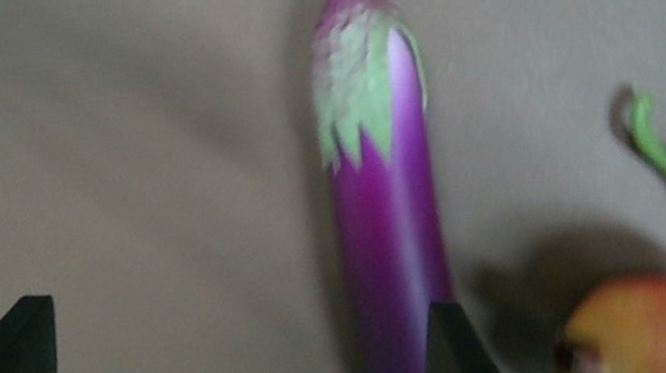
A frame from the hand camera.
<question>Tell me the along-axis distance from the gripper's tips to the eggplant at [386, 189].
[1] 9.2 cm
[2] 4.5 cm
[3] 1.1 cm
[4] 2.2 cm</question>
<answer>[2] 4.5 cm</answer>
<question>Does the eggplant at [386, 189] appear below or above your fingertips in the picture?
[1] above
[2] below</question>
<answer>[1] above</answer>
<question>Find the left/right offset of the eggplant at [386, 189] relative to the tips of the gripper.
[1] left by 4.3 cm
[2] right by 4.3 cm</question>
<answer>[2] right by 4.3 cm</answer>
